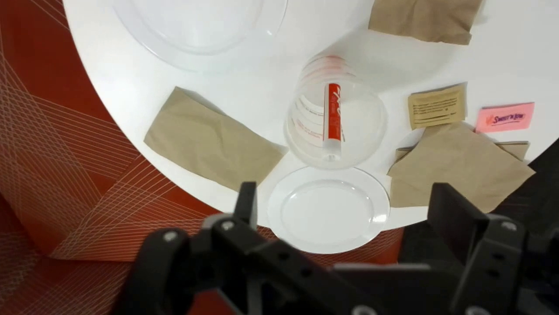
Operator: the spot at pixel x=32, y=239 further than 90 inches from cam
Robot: No.
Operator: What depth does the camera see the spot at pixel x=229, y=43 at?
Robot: Approx. 13.8 inches.
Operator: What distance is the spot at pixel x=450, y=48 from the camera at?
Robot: Approx. 13.6 inches.
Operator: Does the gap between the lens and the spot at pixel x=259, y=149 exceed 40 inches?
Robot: No.
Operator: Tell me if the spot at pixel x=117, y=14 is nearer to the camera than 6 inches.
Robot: No.
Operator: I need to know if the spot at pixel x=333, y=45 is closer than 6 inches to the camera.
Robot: No.
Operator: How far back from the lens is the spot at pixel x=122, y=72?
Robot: Approx. 14.8 inches.
